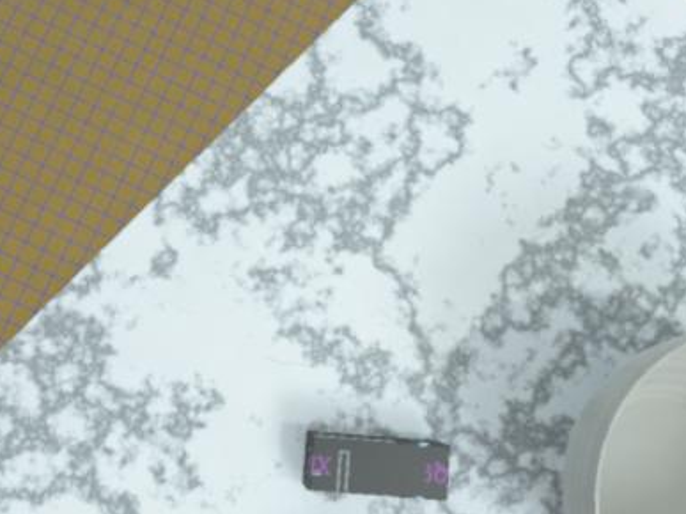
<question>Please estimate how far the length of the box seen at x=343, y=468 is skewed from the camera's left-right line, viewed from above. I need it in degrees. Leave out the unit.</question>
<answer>4</answer>
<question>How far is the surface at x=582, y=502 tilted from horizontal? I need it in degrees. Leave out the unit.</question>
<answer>86</answer>
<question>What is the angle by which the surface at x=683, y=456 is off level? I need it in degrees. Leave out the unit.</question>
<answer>0</answer>
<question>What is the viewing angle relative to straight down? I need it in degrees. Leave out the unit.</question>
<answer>13</answer>
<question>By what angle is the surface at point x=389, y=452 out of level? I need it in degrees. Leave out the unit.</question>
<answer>1</answer>
